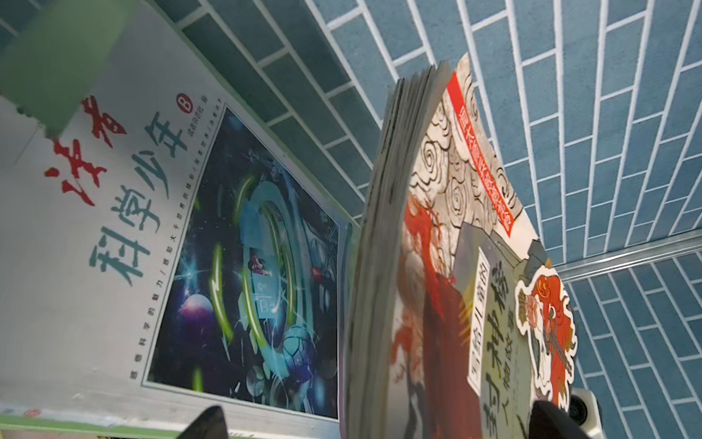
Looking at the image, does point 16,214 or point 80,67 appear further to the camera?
point 16,214

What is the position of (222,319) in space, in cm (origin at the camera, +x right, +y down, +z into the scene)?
(-6.8, 5.0, 20.0)

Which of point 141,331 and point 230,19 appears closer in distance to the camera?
point 141,331

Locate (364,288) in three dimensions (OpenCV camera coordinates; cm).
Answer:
(0.4, 1.7, 9.6)

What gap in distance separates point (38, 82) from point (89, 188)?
3.70 inches

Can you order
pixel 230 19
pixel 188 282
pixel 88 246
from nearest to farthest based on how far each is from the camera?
pixel 88 246, pixel 188 282, pixel 230 19

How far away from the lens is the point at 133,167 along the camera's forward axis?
17.5cm

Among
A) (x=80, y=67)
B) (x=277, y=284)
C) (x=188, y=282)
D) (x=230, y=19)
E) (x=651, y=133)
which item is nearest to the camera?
(x=80, y=67)

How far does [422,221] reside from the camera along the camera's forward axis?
0.115 metres

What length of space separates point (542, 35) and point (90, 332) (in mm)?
415

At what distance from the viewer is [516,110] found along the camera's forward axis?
0.422 metres

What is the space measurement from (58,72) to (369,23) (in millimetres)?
306

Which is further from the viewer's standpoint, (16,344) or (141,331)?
(141,331)

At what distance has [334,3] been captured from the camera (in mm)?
321

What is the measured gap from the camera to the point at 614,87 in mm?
394

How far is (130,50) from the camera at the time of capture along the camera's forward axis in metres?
0.187

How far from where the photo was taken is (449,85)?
14.5cm

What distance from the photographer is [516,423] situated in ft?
0.541

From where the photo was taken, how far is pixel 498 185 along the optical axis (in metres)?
0.186

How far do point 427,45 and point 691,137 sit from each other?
416mm

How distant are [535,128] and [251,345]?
418 millimetres

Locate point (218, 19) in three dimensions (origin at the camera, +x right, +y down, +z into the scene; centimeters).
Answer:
(-11.8, -16.8, 32.8)
